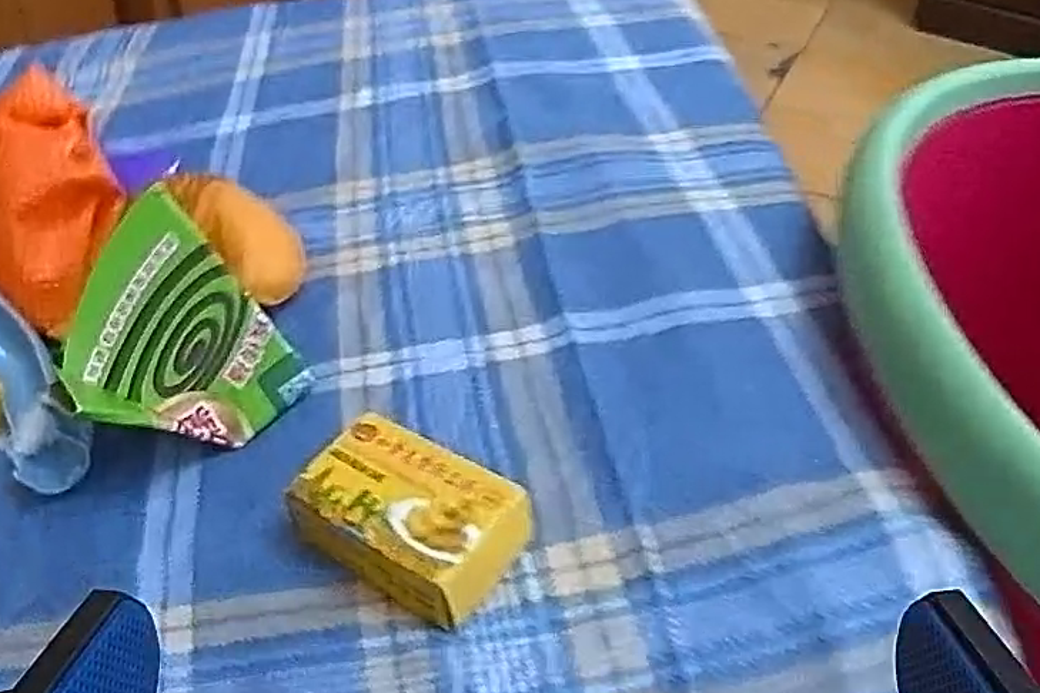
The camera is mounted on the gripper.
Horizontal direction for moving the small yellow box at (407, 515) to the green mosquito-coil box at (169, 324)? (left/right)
Left
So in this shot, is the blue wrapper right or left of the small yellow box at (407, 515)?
Left
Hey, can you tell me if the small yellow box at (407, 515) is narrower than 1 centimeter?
No
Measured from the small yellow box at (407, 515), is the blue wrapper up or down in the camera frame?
Up
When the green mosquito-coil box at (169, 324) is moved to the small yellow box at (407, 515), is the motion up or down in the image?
Down
